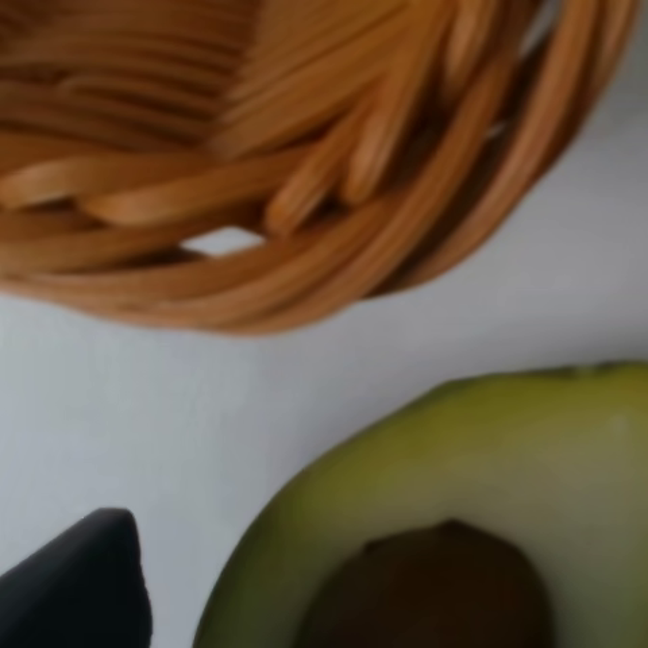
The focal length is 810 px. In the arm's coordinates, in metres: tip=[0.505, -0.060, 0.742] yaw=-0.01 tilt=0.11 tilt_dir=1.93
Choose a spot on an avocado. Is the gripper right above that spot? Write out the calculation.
Avocado: at (537, 500)
Where the gripper would land: (459, 538)
Offset right in the picture ≈ 0.011 m
Offset up in the picture ≈ 0.007 m
Picture right, in the arm's axes = (cos(yaw), sin(yaw)) = (cos(-0.01), sin(-0.01)) = (1.000, -0.010)
Picture up, in the arm's axes = (-sin(yaw), cos(yaw)) = (0.010, 1.000)
Move = offset right × picture right + offset up × picture up = 0.011 × (1.000, -0.010) + 0.007 × (0.010, 1.000) = (0.011, 0.007) m
New position = tip + move = (0.505, -0.060) + (0.011, 0.007) = (0.516, -0.053) m
Length of the move = √(0.011² + 0.007²) = 0.013 m
Lined up (within 0.02 m)? 0.013 < 0.02, so yes
